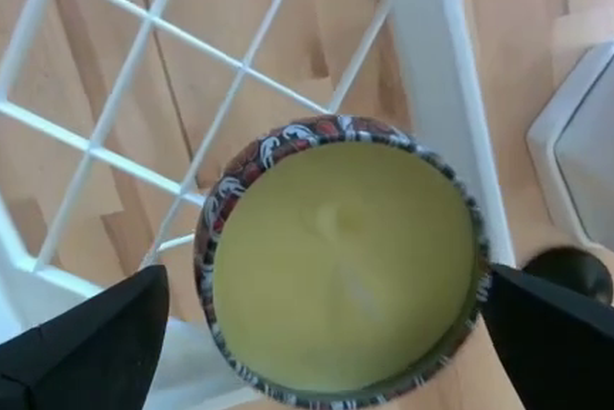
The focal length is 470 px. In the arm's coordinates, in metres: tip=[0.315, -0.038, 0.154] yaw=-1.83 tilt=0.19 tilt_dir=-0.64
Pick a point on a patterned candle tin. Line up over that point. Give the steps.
Patterned candle tin: pixel (340, 265)
Where the gripper would land: (337, 292)
Error right in the image: about 0.000 m
Error up in the image: about 0.007 m
Image right, in the arm's axes = (cos(yaw), sin(yaw)) = (cos(-1.83), sin(-1.83)) = (-0.256, -0.967)
Image up, in the arm's axes = (-sin(yaw), cos(yaw)) = (0.967, -0.256)
Move = error right * image right + error up * image up = 0.000 * (-0.256, -0.967) + 0.007 * (0.967, -0.256) = (0.007, -0.002) m
New position = tip + move = (0.315, -0.038) + (0.007, -0.002) = (0.322, -0.040) m
Distance to move = sqrt(0.007^2 + (-0.002)^2) = 0.007 m
Lined up already (within 0.02 m)? 0.007 < 0.02, so yes
